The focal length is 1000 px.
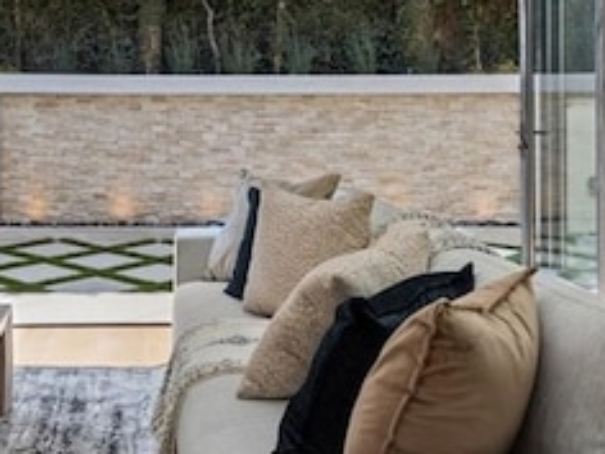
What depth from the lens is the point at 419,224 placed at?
267 cm

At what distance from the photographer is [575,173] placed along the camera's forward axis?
5.45 m

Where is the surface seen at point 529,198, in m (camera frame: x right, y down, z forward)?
(1.26, -0.17, 5.88)

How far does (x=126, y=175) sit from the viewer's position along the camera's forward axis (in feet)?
28.4

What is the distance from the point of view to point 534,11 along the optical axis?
5.72 meters

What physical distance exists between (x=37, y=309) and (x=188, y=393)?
10.3ft

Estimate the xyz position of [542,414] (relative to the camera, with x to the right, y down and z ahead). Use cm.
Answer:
(37, 29, 169)

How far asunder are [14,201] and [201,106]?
1840mm

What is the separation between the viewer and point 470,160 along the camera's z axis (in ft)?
29.8

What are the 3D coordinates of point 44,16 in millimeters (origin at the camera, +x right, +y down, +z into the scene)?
(-2401, -1956, 9028)

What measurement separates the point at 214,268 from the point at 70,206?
17.0 ft

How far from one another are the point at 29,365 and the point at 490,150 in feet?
19.2

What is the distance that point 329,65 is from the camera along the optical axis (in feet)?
30.4

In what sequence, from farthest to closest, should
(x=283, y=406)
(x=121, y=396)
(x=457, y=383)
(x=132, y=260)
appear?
(x=132, y=260) > (x=121, y=396) > (x=283, y=406) > (x=457, y=383)

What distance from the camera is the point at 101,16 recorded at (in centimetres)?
905

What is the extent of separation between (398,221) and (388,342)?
49.5 inches

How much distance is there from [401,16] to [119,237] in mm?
3356

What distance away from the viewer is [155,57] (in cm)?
912

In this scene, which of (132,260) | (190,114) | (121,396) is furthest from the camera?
(190,114)

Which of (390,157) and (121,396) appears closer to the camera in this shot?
(121,396)

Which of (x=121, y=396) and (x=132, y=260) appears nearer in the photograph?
(x=121, y=396)

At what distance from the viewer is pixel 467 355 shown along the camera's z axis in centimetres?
156
